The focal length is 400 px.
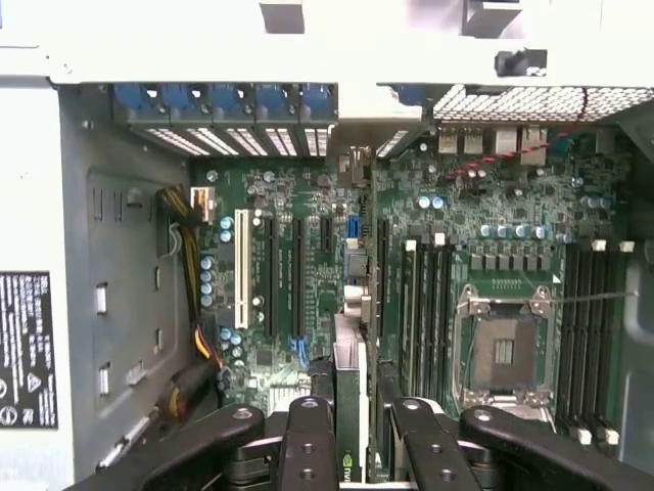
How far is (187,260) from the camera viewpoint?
0.936ft

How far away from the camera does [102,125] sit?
0.18 meters

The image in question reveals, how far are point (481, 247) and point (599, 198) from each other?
91 millimetres

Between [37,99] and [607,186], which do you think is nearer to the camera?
[37,99]

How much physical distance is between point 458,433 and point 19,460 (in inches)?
6.79

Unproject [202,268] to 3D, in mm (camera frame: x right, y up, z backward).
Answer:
(-91, -13, -296)

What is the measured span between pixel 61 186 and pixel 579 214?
0.33m

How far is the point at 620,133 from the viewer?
27.3 centimetres

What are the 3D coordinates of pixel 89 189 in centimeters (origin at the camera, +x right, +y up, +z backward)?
(-10.2, 2.6, -17.3)

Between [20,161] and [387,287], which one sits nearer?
[20,161]

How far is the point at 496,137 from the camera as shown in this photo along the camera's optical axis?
10.54 inches

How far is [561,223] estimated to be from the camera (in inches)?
11.76

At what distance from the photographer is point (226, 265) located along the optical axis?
0.982ft

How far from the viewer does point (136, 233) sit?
0.22 metres

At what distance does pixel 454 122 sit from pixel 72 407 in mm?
255

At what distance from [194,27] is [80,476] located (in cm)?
30.0

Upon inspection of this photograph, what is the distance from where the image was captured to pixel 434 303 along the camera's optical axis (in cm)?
30.0

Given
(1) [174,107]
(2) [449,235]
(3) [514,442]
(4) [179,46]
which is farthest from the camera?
(2) [449,235]

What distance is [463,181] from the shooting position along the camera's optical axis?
29.5cm

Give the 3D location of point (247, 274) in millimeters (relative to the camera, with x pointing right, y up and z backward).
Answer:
(-56, -17, -290)

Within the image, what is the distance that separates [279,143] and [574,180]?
0.22 m

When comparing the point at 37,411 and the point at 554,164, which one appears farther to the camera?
the point at 554,164

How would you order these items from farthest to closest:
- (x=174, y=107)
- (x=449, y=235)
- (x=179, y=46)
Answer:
1. (x=449, y=235)
2. (x=174, y=107)
3. (x=179, y=46)
